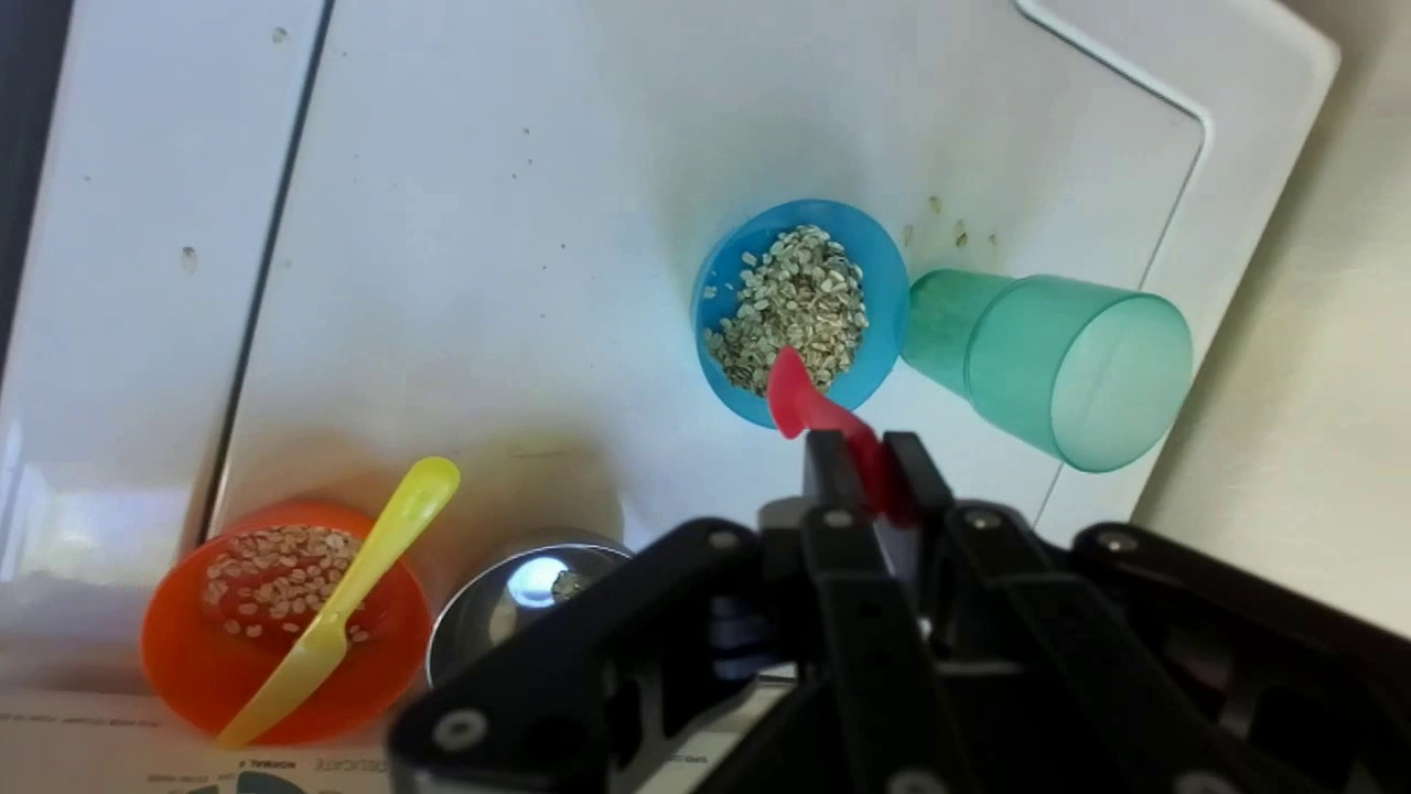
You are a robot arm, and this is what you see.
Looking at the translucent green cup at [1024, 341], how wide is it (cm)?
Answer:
8.1 cm
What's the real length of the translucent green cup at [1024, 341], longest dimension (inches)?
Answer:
Probably 5.6 in.
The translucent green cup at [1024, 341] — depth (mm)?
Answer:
Roughly 376 mm from the viewpoint.
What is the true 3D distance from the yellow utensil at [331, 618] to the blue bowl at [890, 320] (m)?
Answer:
That's roughly 0.317 m.
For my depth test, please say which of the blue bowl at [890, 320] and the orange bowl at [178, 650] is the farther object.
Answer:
The blue bowl is deeper.
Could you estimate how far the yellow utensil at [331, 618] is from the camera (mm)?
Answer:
364 mm from the camera.
